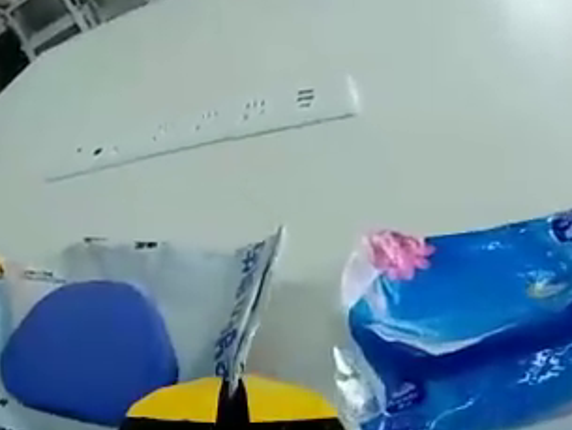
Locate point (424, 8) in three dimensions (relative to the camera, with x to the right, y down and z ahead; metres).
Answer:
(0.158, -0.217, 0.367)

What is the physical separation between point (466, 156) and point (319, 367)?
14.5 centimetres

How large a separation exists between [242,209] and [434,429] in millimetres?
162

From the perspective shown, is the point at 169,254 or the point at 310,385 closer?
the point at 310,385

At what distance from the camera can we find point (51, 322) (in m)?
0.172

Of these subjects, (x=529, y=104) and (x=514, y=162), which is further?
(x=529, y=104)

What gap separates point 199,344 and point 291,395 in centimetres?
6.3

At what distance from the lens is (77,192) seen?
11.88 inches

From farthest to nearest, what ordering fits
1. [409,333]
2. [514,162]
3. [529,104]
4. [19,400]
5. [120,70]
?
[120,70]
[529,104]
[514,162]
[19,400]
[409,333]

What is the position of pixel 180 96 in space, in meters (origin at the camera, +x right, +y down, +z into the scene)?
(-0.100, -0.115, 0.363)

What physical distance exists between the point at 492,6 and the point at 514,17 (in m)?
0.038

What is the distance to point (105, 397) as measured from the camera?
14.0 centimetres

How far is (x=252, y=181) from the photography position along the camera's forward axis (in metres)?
0.251

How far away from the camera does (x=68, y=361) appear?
15.5cm

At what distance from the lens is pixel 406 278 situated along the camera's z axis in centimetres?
17.3

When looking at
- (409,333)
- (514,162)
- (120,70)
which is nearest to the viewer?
(409,333)

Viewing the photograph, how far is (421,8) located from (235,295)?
1.212 ft

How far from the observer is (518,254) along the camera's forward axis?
0.521ft

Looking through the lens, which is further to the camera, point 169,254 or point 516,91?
point 516,91

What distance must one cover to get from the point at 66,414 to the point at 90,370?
28 mm

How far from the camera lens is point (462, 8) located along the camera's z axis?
0.348m

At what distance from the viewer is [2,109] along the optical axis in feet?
1.967

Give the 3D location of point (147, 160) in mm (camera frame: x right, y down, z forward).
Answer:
(-111, -44, 303)
